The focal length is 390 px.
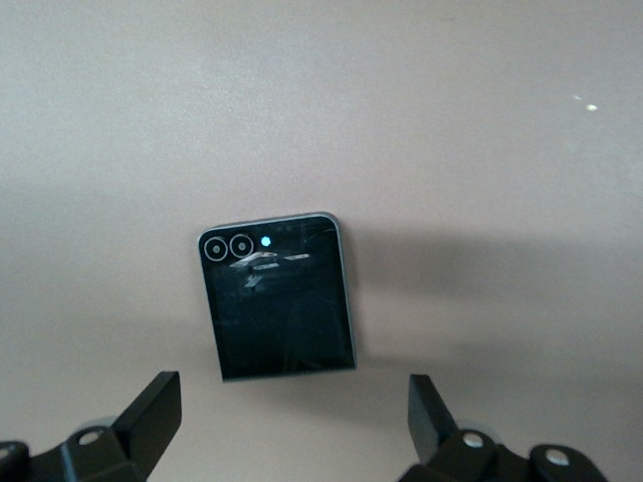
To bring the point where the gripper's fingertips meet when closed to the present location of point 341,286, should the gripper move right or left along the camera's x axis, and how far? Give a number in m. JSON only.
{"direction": "right", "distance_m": 0.020}

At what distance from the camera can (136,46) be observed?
0.197 metres

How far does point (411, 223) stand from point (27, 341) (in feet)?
0.759

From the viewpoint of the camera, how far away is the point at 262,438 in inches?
8.93

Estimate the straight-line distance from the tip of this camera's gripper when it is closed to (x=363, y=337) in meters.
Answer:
0.060

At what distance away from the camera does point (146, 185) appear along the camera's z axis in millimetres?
208

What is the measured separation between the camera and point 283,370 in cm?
20.8

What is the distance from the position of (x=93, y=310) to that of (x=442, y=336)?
0.645 feet

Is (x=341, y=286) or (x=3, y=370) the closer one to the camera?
(x=341, y=286)

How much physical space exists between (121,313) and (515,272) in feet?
0.716

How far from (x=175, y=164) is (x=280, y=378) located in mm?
131

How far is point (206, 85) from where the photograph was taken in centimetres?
19.8

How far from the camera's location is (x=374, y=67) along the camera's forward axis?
0.192 metres

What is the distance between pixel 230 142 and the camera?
201mm

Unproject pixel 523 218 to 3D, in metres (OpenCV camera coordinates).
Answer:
(0.103, -0.013, 0.198)

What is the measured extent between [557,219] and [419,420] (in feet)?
0.428

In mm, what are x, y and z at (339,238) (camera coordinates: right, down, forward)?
(8, -2, 198)

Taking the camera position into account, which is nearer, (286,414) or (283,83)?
(283,83)

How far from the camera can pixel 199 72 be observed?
0.197m

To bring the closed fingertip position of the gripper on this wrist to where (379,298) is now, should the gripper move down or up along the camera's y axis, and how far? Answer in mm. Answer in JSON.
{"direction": "up", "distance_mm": 30}

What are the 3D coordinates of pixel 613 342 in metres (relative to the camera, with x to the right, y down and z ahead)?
(0.155, 0.054, 0.206)

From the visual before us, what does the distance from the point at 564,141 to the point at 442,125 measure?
0.199 ft

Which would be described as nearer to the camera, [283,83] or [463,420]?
[283,83]

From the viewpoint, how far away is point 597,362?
20.8cm

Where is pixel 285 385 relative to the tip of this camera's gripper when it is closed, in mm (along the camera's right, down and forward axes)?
(-11, 21, 57)
